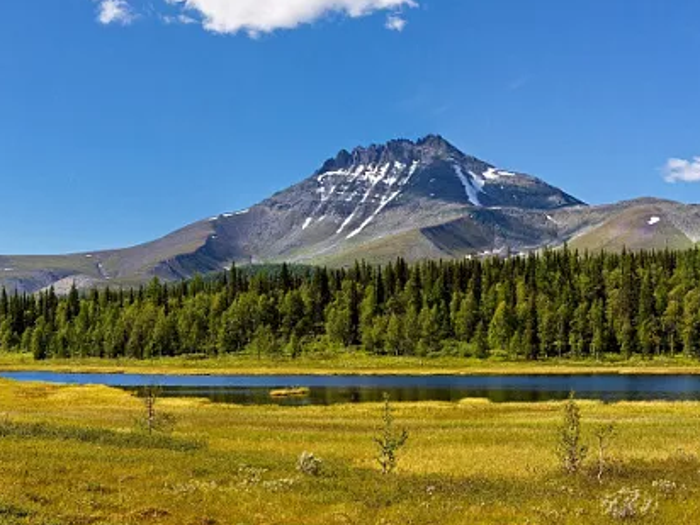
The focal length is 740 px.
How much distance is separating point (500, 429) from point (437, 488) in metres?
27.2

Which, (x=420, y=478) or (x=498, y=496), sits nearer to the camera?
(x=498, y=496)

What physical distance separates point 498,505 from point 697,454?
19243 millimetres

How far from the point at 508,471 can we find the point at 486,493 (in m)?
7.44

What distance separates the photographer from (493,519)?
2577cm

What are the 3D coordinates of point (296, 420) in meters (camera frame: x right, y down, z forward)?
(-4.67, 13.99, 65.32)

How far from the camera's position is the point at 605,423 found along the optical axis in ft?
188

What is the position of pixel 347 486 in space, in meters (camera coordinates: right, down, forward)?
(-0.09, 9.98, 32.73)

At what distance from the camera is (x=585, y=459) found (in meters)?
40.1

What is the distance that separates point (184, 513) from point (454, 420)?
135 feet

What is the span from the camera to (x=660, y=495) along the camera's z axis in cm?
2865

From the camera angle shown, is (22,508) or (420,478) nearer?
(22,508)

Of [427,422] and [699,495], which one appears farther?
[427,422]

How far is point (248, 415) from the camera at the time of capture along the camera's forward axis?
229 feet

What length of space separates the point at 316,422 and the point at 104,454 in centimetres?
2743

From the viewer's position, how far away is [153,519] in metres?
26.2

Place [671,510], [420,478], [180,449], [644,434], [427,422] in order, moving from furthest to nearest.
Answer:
[427,422] > [644,434] > [180,449] > [420,478] > [671,510]

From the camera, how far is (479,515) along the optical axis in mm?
26412

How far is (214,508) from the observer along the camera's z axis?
28201mm

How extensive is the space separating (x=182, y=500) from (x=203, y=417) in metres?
39.7

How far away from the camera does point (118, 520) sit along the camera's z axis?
25720 mm

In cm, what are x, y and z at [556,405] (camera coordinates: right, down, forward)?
(2244, 1553, 7881)

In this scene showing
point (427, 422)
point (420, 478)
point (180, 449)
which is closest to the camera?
point (420, 478)
